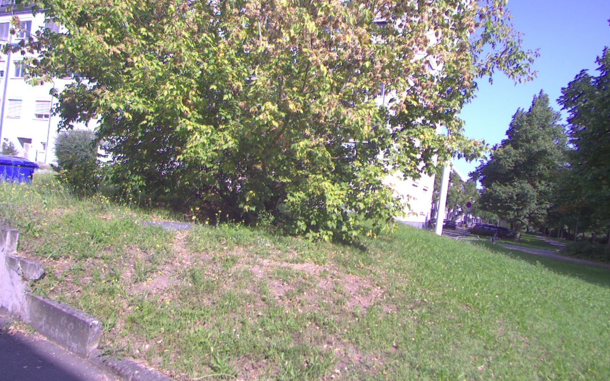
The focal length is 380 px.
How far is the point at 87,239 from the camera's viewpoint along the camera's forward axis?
4.37 m

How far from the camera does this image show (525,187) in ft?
109

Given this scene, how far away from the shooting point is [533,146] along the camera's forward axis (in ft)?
106

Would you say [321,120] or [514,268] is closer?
[321,120]

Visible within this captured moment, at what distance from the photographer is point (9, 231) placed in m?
3.84

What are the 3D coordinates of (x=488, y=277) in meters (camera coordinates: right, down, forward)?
(3.07, 1.41, 6.45)

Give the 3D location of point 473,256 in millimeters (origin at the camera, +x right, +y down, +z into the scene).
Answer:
(3651, 1389, 8349)

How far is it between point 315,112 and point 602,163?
18.3m

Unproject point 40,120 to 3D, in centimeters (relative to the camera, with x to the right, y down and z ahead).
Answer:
(-2030, -512, 2908)

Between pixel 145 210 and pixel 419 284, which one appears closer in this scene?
pixel 419 284

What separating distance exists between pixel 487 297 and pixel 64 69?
7.51 m

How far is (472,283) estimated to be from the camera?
18.5ft

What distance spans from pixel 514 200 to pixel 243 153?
1288 inches

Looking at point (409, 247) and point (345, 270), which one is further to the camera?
point (409, 247)

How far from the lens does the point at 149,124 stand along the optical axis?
18.4 feet

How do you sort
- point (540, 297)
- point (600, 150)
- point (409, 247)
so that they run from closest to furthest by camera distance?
point (540, 297)
point (409, 247)
point (600, 150)

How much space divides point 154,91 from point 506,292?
608 cm

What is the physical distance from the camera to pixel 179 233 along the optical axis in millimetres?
5243

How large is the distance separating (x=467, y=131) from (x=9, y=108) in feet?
119

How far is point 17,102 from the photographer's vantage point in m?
30.4

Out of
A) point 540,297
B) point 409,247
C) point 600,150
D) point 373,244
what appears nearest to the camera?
point 540,297

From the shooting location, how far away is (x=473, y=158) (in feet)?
21.5

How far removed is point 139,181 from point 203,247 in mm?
2332
